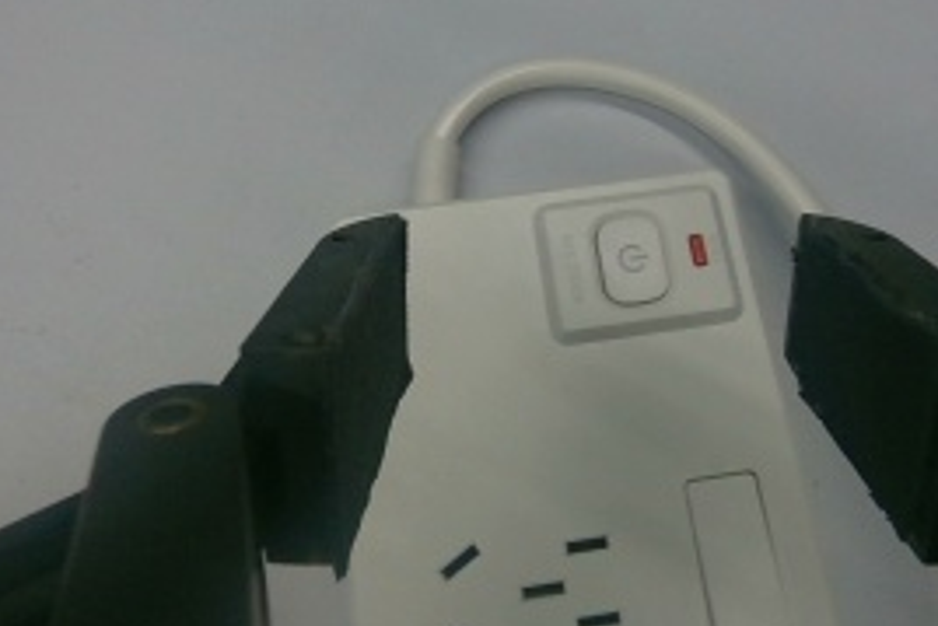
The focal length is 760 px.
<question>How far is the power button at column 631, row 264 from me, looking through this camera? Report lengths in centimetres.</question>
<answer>I'd estimate 15.0 cm.</answer>
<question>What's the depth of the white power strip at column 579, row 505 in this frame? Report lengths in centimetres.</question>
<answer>Approximately 13.8 cm.</answer>
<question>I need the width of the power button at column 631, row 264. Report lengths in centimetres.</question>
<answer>1.3 cm wide.</answer>
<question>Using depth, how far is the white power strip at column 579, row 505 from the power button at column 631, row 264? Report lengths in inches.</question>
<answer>~1.8 in</answer>
